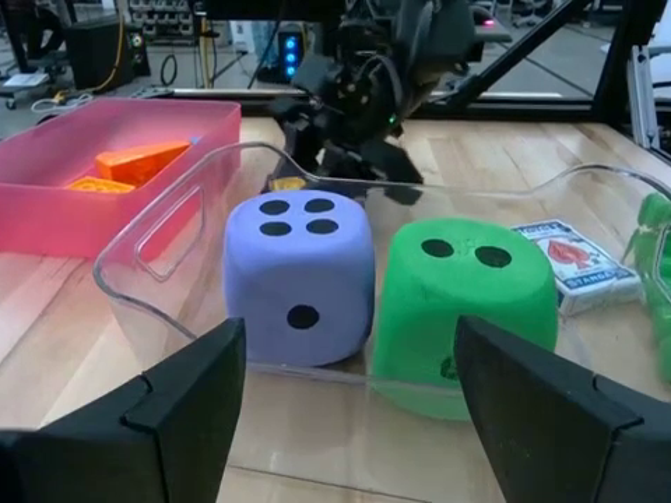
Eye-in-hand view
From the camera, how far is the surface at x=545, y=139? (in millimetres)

641 mm

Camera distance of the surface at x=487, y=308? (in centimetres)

19.7 cm

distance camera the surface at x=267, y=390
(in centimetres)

25.4 cm

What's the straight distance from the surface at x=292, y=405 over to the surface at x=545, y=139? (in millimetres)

559 mm

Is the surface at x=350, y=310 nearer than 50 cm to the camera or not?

yes

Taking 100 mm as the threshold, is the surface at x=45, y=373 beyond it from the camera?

yes

